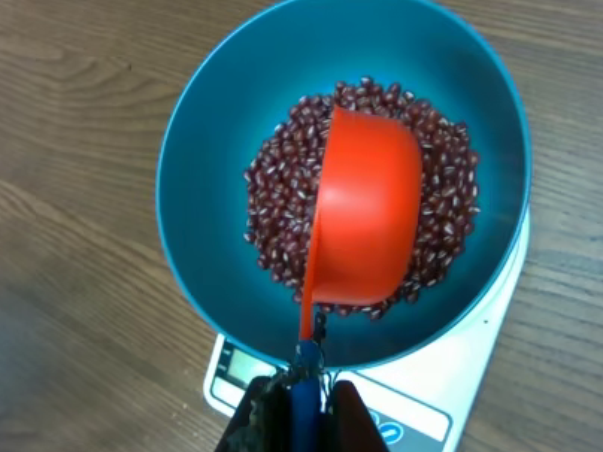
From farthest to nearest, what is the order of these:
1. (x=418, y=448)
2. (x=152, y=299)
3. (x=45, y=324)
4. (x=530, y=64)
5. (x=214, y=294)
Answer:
(x=45, y=324)
(x=152, y=299)
(x=530, y=64)
(x=418, y=448)
(x=214, y=294)

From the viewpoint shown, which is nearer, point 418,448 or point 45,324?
point 418,448

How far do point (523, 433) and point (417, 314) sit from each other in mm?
98

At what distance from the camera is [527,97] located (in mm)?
277

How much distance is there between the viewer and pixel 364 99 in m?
0.259

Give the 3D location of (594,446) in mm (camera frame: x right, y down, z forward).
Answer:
(151, 114, 242)

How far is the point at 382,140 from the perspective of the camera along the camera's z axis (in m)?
0.151

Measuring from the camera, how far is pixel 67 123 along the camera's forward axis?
0.405 m

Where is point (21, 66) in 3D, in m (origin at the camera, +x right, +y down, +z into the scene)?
(-0.247, -0.141, 0.434)

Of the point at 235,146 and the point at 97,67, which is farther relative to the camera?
the point at 97,67

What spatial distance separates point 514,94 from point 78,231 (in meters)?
0.331

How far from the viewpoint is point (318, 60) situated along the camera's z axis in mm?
257

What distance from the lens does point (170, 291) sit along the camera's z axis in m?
0.346

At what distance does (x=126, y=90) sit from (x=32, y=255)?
15.5cm

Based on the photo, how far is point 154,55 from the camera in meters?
0.381

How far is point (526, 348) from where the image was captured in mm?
260

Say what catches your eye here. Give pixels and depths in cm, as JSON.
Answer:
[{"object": "blue bowl", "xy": [191, 155], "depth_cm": 24.9}, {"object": "red-brown beans", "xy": [278, 208], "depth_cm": 26.6}, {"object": "orange-red scoop", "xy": [367, 200], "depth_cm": 14.4}]

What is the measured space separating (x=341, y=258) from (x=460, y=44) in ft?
0.374
